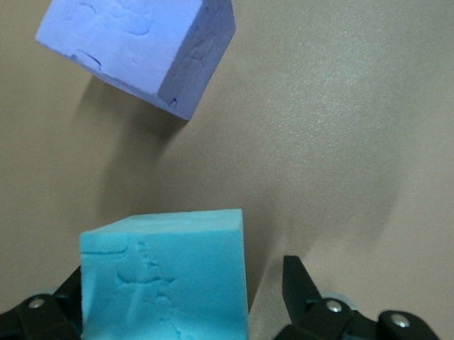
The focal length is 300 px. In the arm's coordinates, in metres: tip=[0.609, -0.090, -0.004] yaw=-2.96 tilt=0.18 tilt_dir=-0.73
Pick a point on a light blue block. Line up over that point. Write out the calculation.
Light blue block: pixel (162, 274)
Going straight down, the gripper lands at: (195, 271)
Offset right in the image ~ -0.002 m
Offset up in the image ~ 0.017 m
Image right, in the arm's axes = (cos(yaw), sin(yaw)) = (cos(-2.96), sin(-2.96)) = (-0.984, -0.181)
Image up, in the arm's axes = (-sin(yaw), cos(yaw)) = (0.181, -0.984)
Move = offset right * image right + offset up * image up = -0.002 * (-0.984, -0.181) + 0.017 * (0.181, -0.984) = (0.005, -0.016) m
Target = tip + move = (0.609, -0.090) + (0.005, -0.016) = (0.614, -0.106) m
Length of the move = sqrt(0.005**2 + (-0.016)**2) = 0.017 m
Lined up to begin with (within 0.02 m)? 0.017 < 0.02, so yes
